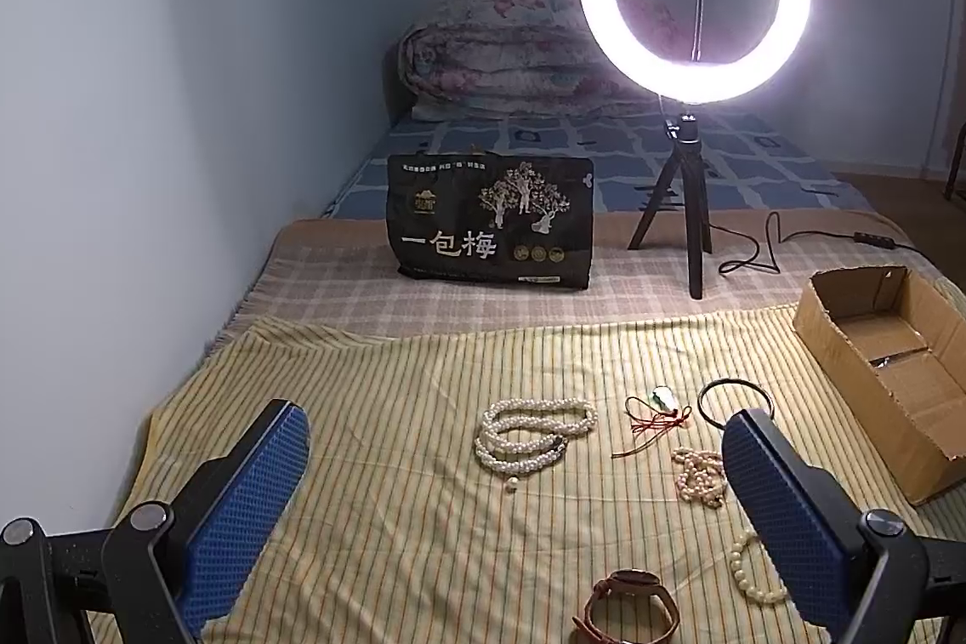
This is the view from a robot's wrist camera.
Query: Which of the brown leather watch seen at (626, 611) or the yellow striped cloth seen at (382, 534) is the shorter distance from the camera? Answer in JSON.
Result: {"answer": "brown leather watch"}
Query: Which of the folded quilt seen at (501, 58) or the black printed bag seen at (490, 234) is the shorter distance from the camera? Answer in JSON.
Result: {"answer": "black printed bag"}
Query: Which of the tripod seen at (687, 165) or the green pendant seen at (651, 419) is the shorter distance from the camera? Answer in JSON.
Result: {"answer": "green pendant"}
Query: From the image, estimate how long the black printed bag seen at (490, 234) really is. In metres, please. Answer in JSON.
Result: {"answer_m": 0.240}
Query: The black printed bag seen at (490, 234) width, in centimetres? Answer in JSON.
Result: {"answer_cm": 14.5}
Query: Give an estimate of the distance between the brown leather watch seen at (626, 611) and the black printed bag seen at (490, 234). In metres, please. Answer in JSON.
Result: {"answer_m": 0.414}
